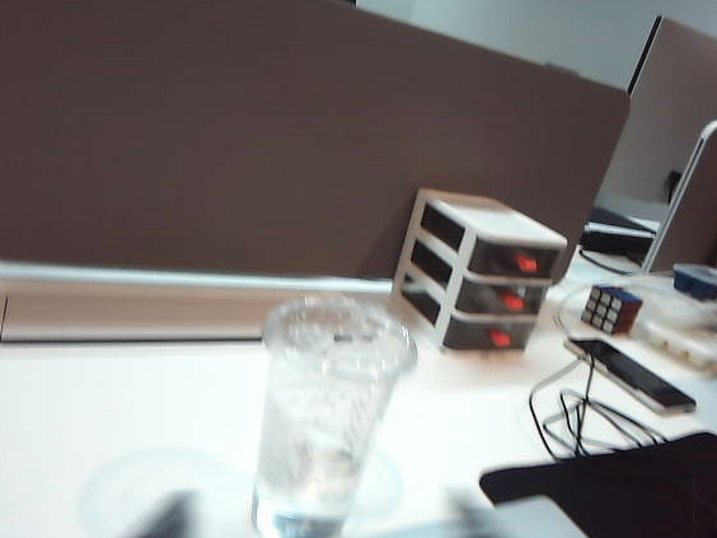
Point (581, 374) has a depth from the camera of 731 millimeters.
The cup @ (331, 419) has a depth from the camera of 333 millimeters.
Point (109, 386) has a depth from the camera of 494 millimeters.
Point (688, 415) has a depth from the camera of 685 millimeters.
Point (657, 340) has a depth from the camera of 858 millimeters.
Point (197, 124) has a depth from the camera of 613 millimeters.
